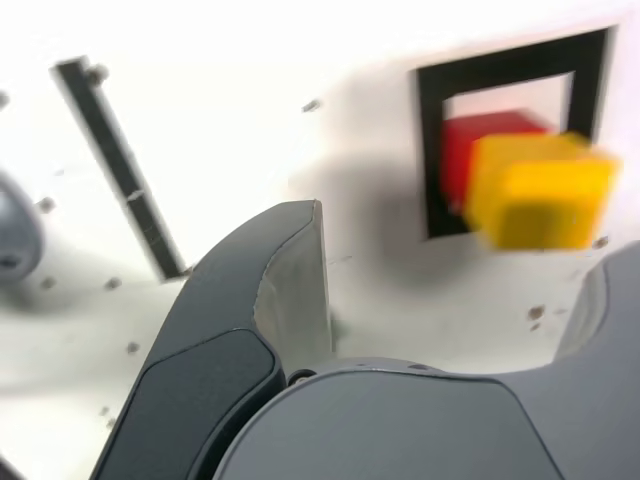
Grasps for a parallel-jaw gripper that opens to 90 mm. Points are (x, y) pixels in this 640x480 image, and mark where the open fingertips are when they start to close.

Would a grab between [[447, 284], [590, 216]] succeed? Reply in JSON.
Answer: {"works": false, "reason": "slips"}

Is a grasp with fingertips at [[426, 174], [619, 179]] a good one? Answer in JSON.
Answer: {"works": true}

